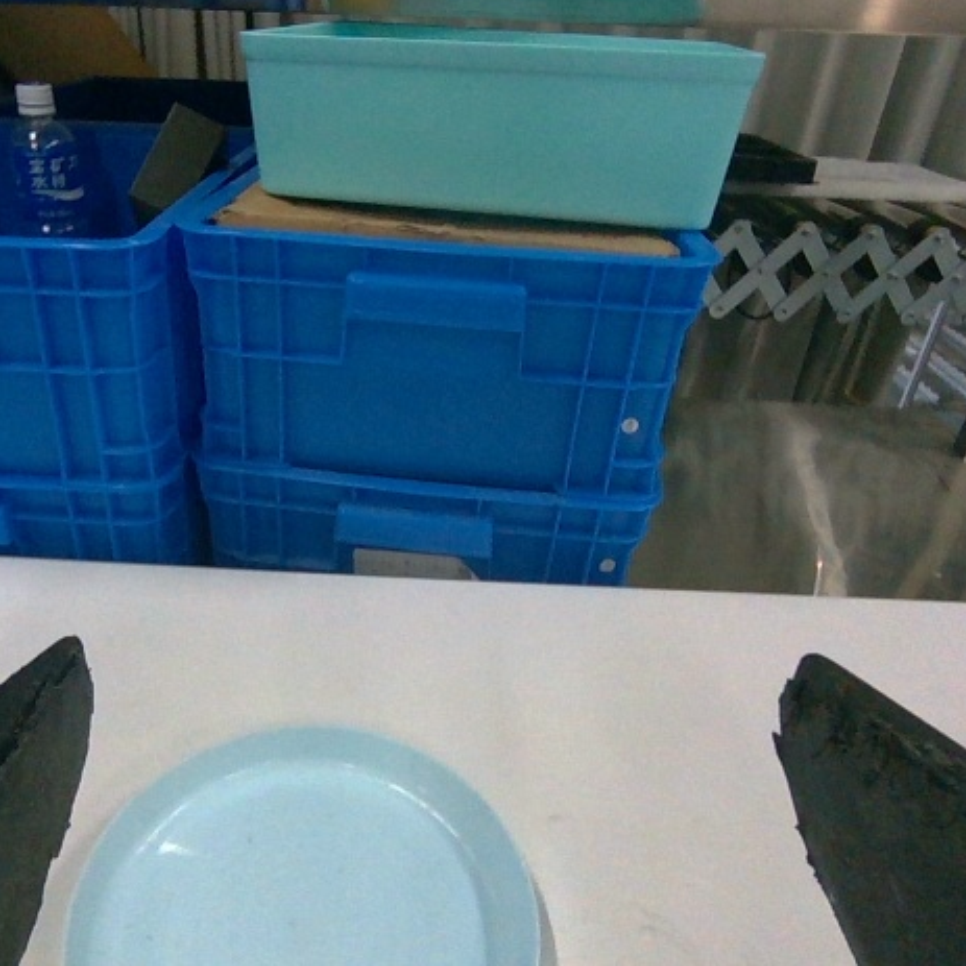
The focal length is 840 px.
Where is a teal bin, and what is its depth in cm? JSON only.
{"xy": [495, 113], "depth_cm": 51.2}
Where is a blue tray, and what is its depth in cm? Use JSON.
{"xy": [305, 864], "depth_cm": 35.9}
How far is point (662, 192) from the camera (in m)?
0.52
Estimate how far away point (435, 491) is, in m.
0.55
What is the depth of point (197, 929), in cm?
33.1
